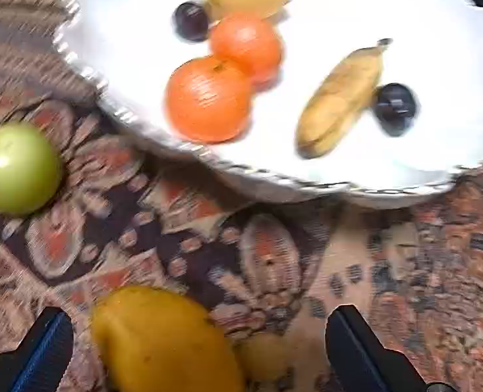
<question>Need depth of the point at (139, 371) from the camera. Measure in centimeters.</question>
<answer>13.8 centimeters, roughly.</answer>
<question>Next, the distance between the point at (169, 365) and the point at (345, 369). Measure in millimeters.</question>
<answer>Around 70 millimeters.</answer>
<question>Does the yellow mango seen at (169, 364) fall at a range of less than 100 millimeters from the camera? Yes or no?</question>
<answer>no</answer>
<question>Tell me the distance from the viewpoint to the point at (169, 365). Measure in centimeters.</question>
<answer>Looks like 13.9 centimeters.</answer>
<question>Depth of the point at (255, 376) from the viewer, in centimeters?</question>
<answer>Roughly 15.8 centimeters.</answer>
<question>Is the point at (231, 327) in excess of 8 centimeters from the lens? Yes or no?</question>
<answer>yes</answer>
